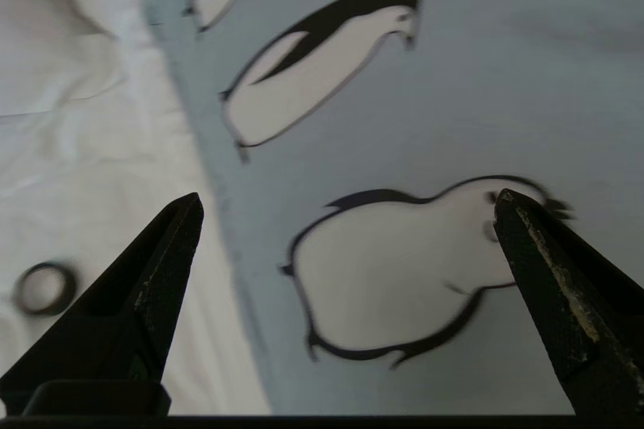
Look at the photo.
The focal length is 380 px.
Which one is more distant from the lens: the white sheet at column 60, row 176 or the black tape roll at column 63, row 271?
The white sheet lies farther out.
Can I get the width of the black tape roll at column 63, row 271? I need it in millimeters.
I'd put it at 61 mm.
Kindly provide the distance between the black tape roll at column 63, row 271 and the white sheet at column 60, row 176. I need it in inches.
I'd say 5.5 in.
